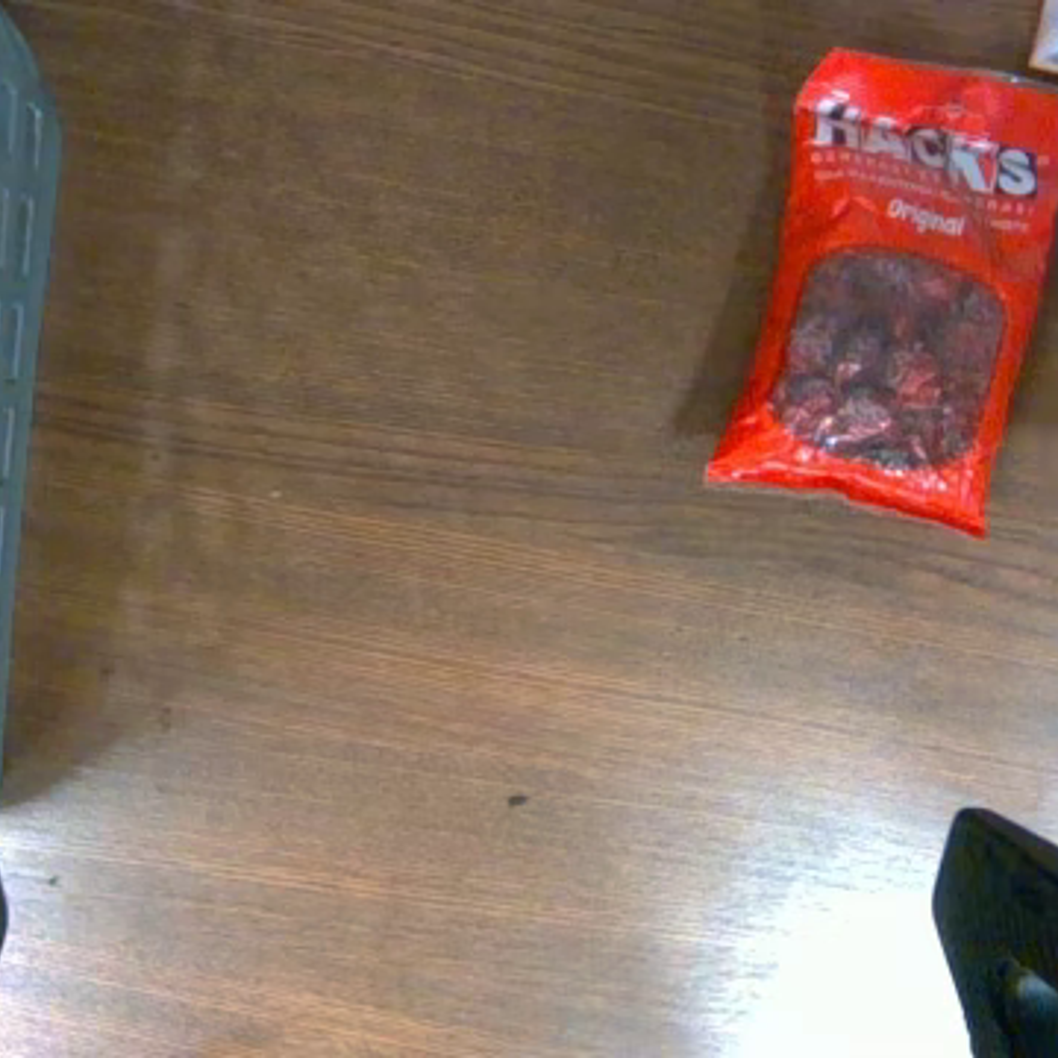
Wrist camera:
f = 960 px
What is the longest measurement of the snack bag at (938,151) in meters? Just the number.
0.159
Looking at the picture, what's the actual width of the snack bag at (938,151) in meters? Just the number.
0.094
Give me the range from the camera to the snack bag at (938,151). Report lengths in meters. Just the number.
0.345
